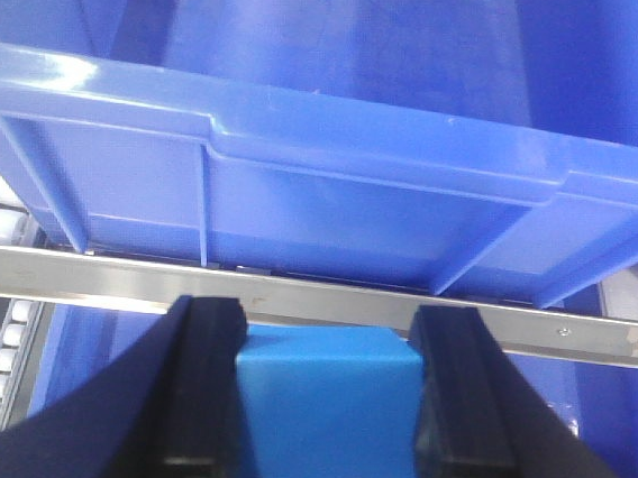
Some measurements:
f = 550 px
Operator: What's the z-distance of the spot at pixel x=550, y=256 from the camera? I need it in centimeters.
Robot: 28.3 cm
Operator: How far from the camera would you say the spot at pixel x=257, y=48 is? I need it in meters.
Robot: 0.403 m
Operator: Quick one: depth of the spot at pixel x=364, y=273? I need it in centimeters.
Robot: 32.1 cm
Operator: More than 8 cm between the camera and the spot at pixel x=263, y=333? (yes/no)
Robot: yes
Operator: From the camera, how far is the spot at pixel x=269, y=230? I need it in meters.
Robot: 0.275 m
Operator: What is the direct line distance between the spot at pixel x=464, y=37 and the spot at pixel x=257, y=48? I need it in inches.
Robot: 6.6 in
